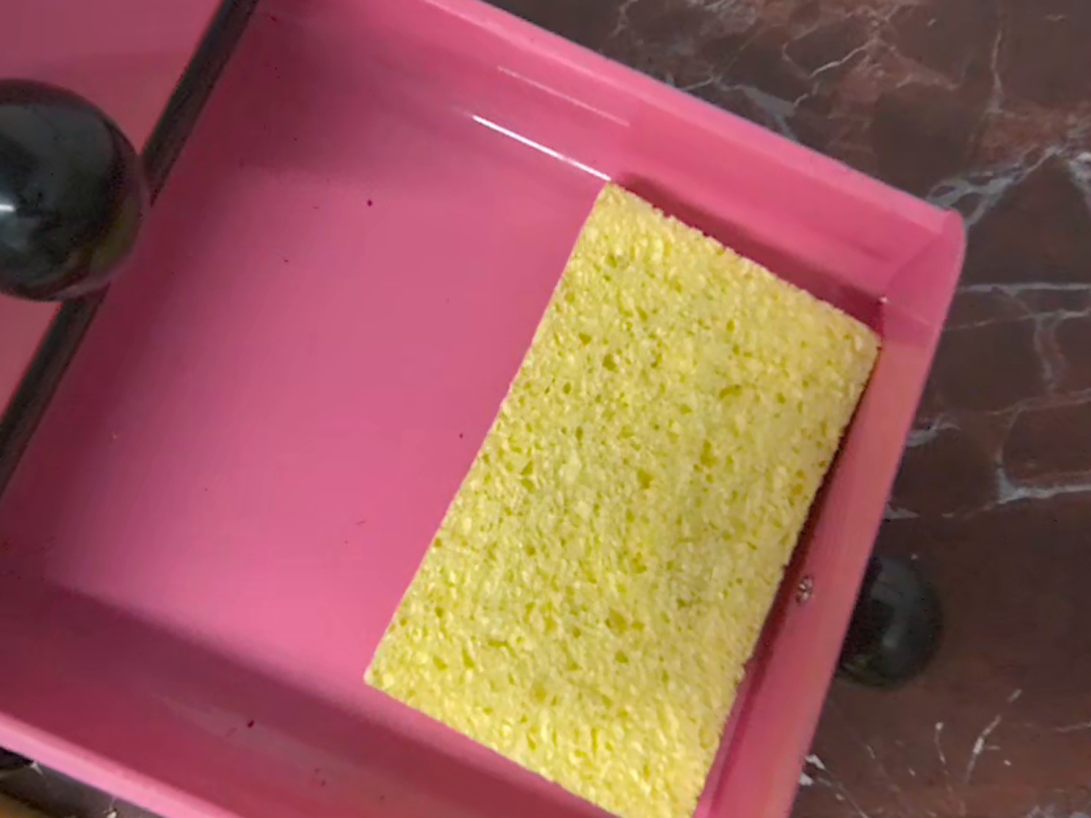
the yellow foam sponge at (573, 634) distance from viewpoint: 19.7 cm.
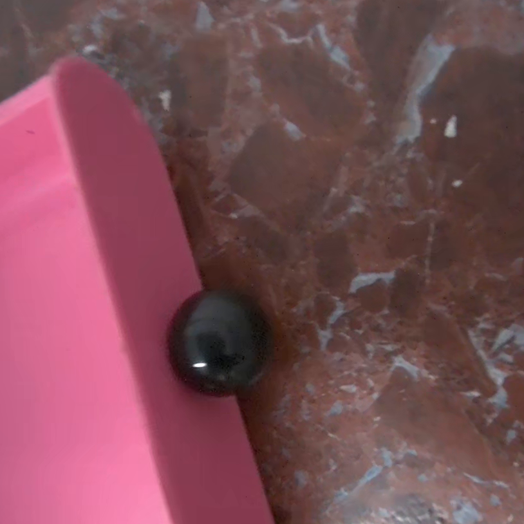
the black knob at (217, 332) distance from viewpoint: 11.9 cm.
